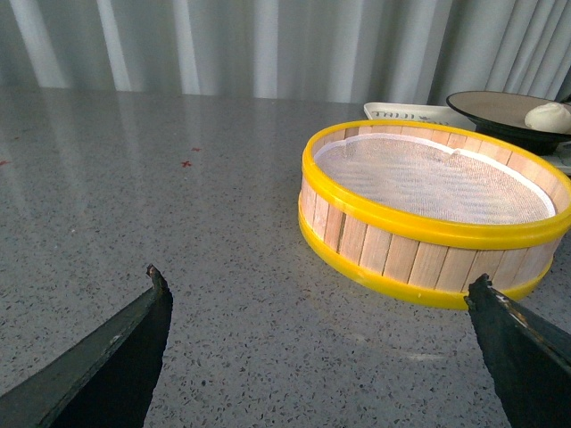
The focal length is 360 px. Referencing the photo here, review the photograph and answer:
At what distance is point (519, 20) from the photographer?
615 millimetres

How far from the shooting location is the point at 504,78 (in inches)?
26.64

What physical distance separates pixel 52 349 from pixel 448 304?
0.251 meters

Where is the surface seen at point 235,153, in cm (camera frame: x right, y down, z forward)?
(-6.5, -8.7, 47.5)

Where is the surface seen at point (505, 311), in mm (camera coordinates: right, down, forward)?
(53, 22, 84)

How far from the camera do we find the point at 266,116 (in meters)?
0.636

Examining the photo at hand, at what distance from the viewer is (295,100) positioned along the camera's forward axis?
0.745 meters

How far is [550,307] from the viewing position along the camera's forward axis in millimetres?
253

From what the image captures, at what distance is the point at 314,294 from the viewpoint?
0.831 feet

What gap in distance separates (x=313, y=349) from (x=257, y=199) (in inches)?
7.50

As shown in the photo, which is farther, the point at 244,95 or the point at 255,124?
the point at 244,95

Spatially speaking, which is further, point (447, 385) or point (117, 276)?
point (117, 276)

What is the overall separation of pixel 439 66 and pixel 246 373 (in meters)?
0.708

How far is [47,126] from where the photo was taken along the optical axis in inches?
21.45

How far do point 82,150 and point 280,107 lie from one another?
1.203 feet

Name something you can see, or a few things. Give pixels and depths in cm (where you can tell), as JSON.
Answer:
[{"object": "plate", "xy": [495, 109]}, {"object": "bun", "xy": [548, 116], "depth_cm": 43.1}]

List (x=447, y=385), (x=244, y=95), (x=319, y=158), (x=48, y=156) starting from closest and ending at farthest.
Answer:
(x=447, y=385) < (x=319, y=158) < (x=48, y=156) < (x=244, y=95)

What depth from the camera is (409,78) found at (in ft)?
2.271
